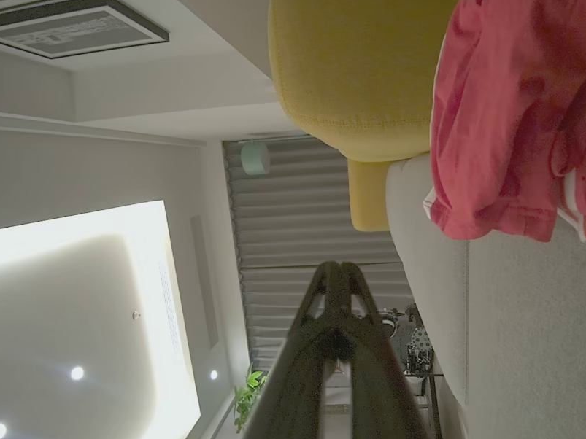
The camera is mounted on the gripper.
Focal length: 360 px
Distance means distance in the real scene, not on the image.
The vector from the point at (238, 257) to the point at (501, 41) has a length of 14 ft.
The camera is separated from the point at (133, 73) by 7 ft.
Of the two, the point at (238, 257) and the point at (127, 167), the one nearest the camera is the point at (127, 167).
The distance from the camera to the point at (79, 223) comes out to 8 ft.
Between the point at (123, 379) and the point at (501, 41), the one more in the foreground is the point at (501, 41).
From the lens, the point at (147, 265) is about 10 ft away.
Measured in 3D, the distance from the point at (123, 379) to the point at (147, 265) is 3 ft.
